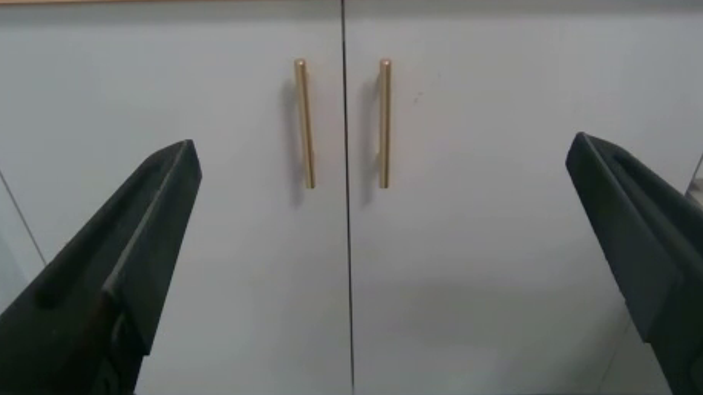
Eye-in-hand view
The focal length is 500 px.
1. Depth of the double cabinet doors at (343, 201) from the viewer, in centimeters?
59.3 cm
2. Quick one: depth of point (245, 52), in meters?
0.477 m
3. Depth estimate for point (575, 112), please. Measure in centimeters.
52.2 cm
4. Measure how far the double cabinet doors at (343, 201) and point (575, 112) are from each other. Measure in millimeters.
275 mm
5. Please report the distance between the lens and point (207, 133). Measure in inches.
21.0 in
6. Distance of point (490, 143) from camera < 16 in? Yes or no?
no
